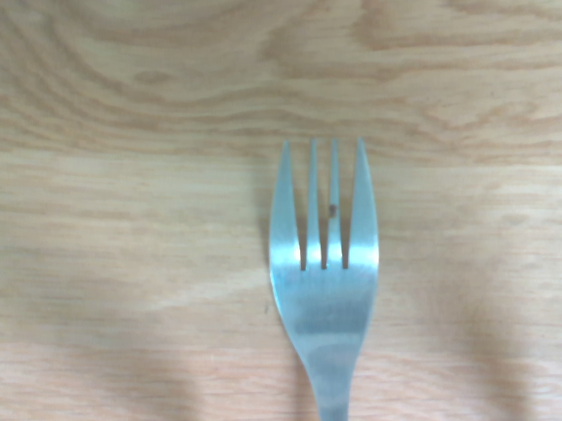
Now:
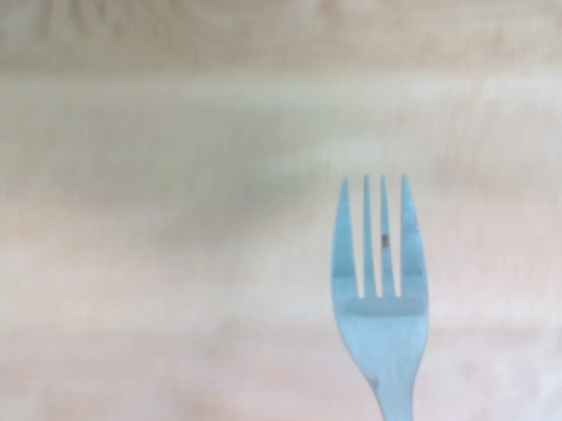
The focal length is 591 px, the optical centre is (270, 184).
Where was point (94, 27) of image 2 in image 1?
out of view
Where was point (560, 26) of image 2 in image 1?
out of view
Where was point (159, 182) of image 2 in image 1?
[20, 316]
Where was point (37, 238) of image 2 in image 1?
out of view
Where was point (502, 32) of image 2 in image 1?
[520, 115]
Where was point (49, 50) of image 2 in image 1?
out of view
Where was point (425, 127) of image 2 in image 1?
[403, 249]
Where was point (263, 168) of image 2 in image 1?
[170, 300]
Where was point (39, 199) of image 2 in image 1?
out of view
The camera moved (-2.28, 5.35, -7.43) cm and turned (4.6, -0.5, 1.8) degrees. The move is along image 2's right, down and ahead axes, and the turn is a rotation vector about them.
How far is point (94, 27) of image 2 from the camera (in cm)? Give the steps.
In image 1: out of view, so can't triangulate
Depth ≈ 24.8 cm
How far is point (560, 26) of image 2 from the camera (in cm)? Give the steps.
In image 1: out of view, so can't triangulate
Depth ≈ 24.2 cm
